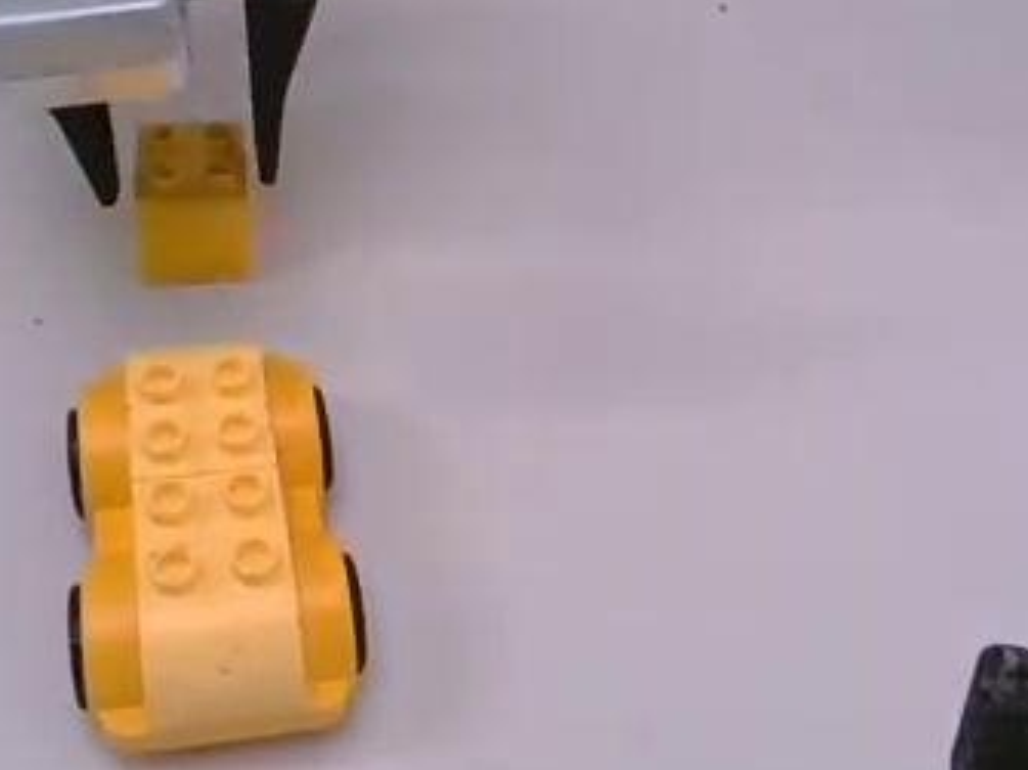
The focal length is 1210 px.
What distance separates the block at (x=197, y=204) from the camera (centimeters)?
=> 33.9cm
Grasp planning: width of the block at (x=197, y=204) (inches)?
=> 1.2in
